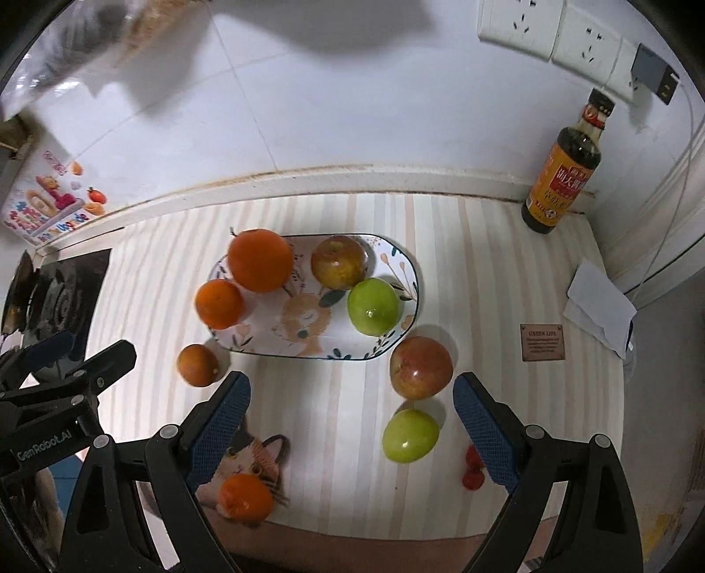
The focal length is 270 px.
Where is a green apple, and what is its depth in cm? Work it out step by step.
Position in the image: (373, 303)
Edge pixels: (361, 282), (386, 332)
Apparent size = √((386 − 361)² + (332 − 282)²) = 56 px
True size ≈ 5.7 cm
Depth = focal length × true size ÷ apparent size = 270 × 5.7 ÷ 56 = 27.5 cm
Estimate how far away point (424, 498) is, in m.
0.239
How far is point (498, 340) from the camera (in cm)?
29.3
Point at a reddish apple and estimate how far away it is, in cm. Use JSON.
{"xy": [419, 365], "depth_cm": 24.2}
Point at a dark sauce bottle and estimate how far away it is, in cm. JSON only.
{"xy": [554, 182], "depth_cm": 24.9}
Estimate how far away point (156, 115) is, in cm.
23.4
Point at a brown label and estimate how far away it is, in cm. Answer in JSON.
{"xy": [542, 341], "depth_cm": 28.4}
